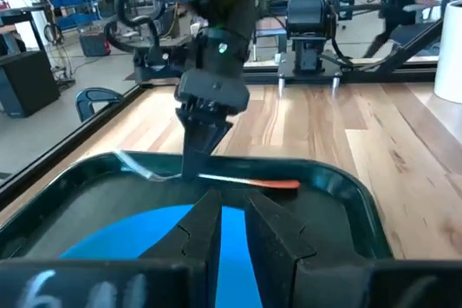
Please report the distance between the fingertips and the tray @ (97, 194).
274 mm.

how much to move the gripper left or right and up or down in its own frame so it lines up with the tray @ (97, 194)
147 mm left, 106 mm down.

